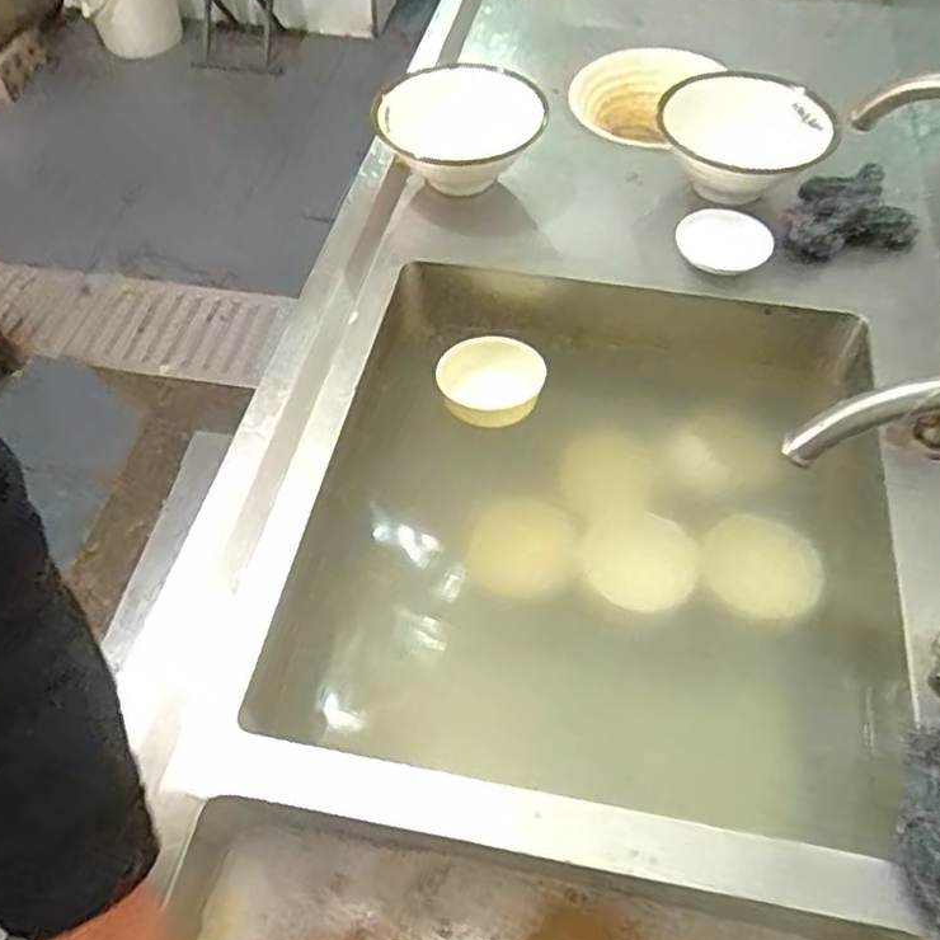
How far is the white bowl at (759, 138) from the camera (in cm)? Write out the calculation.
Opposite edges: (659, 131), (840, 131)
True size ≈ 20.4 cm
Size in the image = 840 − 659 = 181 px
Focal length ≈ 790 px
Distance from the camera = focal length × true size / size in the image = 790 × 20.4 / 181 = 89.0 cm
